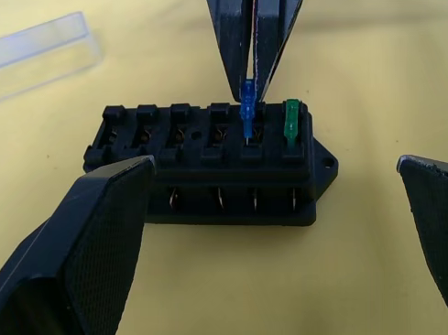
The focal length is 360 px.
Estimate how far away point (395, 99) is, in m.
0.175
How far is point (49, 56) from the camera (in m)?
0.248
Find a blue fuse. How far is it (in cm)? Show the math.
Position in the image: (248, 115)
Endpoints: (246, 140), (249, 79)
Span in the image = sqrt((249 - 246)^2 + (140 - 79)^2) = 61 px
Physical span: about 2.3 cm
Depth = focal length * physical span / span in the image = 360 * 2.3 / 61 = 13.6 cm
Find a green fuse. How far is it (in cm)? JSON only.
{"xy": [291, 119], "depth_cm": 13.3}
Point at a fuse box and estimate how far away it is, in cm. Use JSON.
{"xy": [211, 168], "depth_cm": 13.4}
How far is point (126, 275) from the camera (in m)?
0.080
